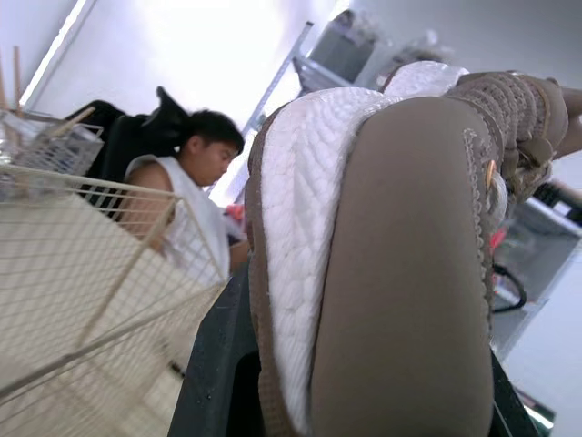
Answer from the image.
Q: Does the camera see the surface at (377, 407) at a greater distance than the surface at (45, 154)? Format: JSON
A: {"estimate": false}
Q: Tell me the distance from the camera to the surface at (268, 123). I need it in cm. Format: JSON
A: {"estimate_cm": 6.9}
Q: Range to the surface at (321, 278) in cm? Format: JSON
A: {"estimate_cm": 6.0}
Q: Where along the depth axis is the surface at (356, 189), counting from the camera in cm? Format: JSON
A: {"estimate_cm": 6.2}
Q: From the camera, how far is the surface at (310, 270) in cm? Format: JSON
A: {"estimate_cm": 6.0}
Q: What's the depth of the surface at (227, 392) in this frame in cm? Format: JSON
A: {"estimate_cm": 5.8}
